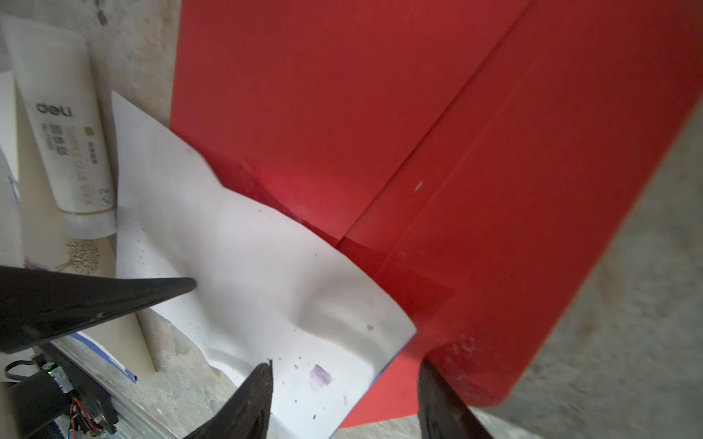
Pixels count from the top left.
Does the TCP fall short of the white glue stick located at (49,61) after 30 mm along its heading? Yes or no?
yes
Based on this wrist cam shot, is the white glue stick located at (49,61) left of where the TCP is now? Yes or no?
yes
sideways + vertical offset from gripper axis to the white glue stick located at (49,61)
left 125 mm, up 104 mm
